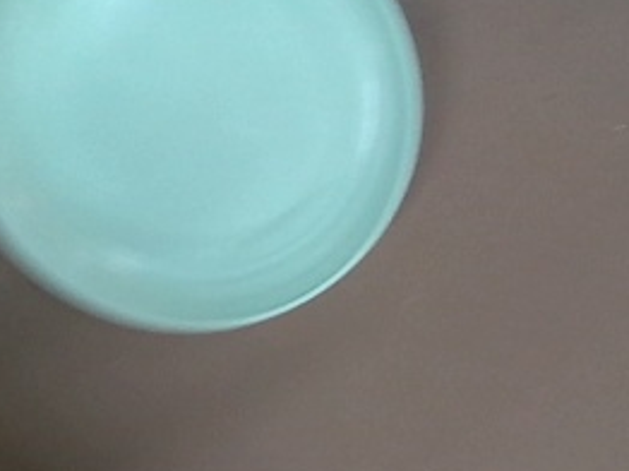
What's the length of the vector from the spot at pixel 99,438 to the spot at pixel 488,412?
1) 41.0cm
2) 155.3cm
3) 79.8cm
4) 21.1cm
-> 4
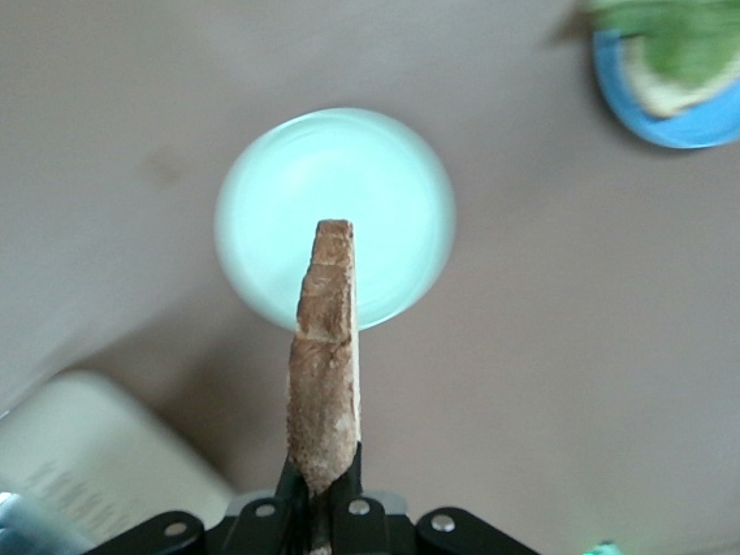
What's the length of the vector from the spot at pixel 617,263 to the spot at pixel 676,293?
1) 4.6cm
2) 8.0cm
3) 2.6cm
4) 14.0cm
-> 2
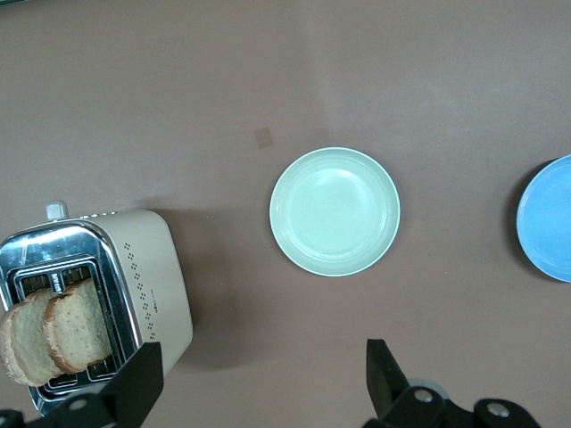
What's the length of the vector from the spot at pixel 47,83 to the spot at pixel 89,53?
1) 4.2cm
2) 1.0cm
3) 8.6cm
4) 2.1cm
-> 3
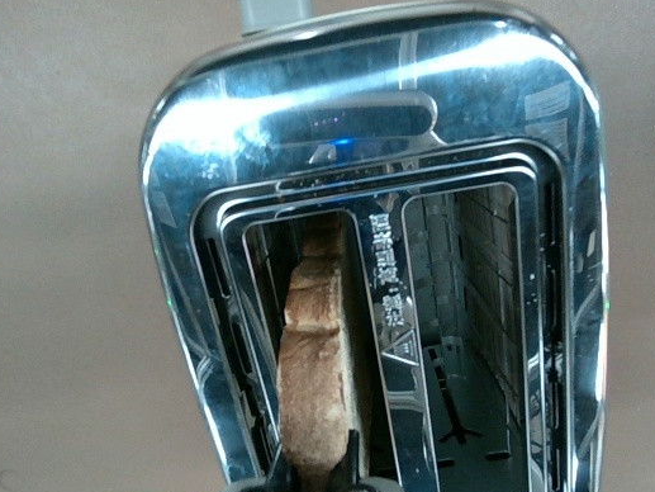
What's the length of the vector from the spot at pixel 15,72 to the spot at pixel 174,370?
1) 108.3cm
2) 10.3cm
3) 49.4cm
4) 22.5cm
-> 4
